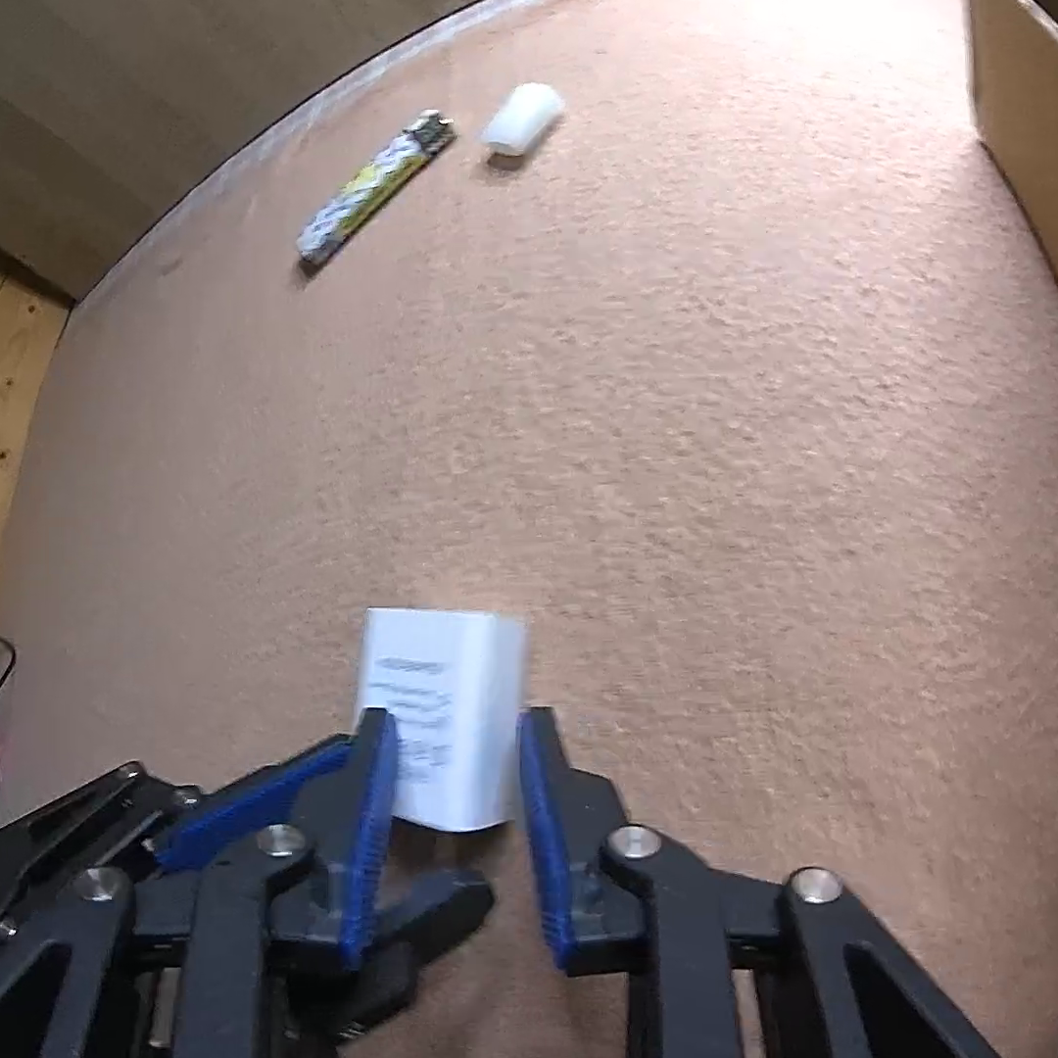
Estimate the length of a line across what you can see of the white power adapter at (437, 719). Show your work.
True size ≈ 4.7 cm
Endpoints: (430, 829), (446, 610)
Size in pixels = √((446 − 430)² + (829 − 610)²) = 220 px
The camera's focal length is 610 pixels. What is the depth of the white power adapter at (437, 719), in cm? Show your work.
Distance from the camera = focal length × true size / size in pixels = 610 × 4.7 / 220 = 13.0 cm
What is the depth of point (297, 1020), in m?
0.080
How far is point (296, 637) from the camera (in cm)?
18.8
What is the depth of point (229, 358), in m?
0.251
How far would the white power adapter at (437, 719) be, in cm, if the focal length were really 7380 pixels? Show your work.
Distance from the camera = focal length × true size / size in pixels = 7380 × 4.7 / 220 = 157.7 cm
